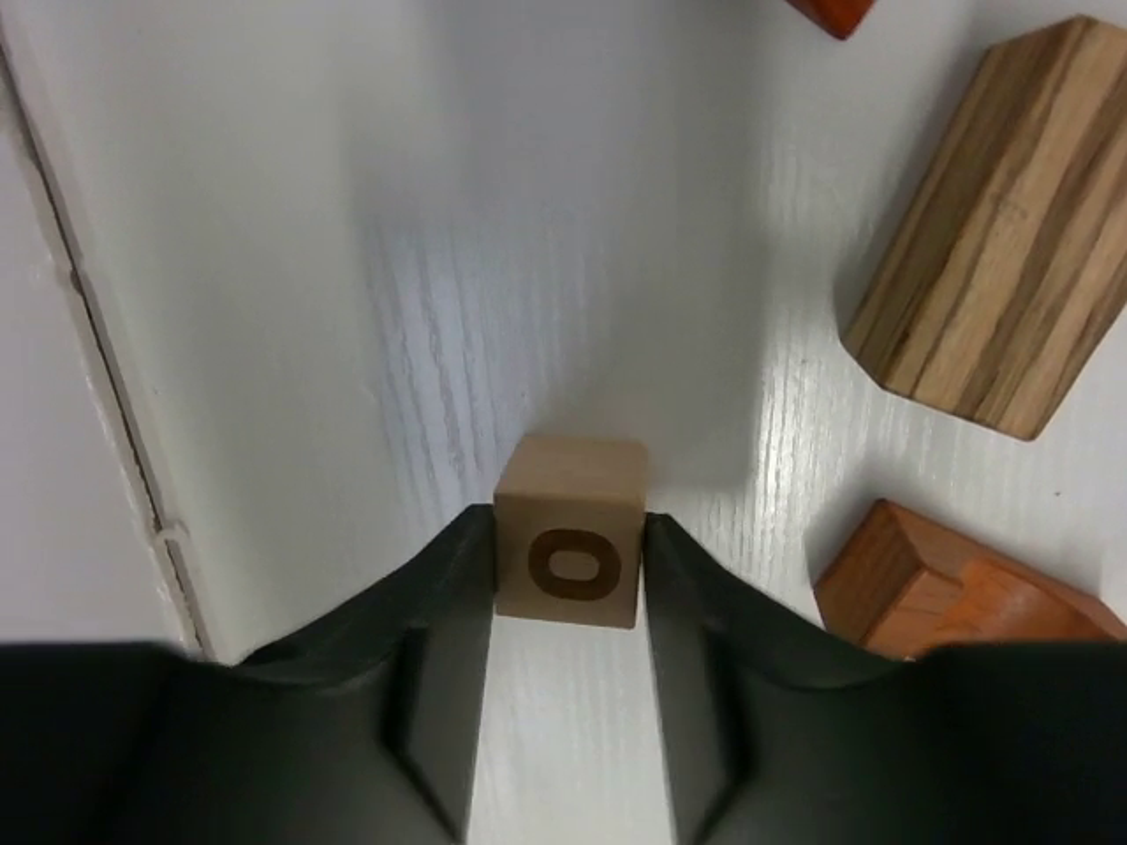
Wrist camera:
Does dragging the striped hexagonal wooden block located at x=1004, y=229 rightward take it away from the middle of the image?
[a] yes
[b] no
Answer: a
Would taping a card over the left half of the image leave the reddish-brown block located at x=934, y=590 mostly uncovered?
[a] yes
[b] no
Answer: a
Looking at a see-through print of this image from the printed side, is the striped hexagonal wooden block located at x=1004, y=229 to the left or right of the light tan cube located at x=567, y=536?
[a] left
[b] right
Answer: b
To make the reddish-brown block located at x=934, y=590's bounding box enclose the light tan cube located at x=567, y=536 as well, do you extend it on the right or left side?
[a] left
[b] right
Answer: a
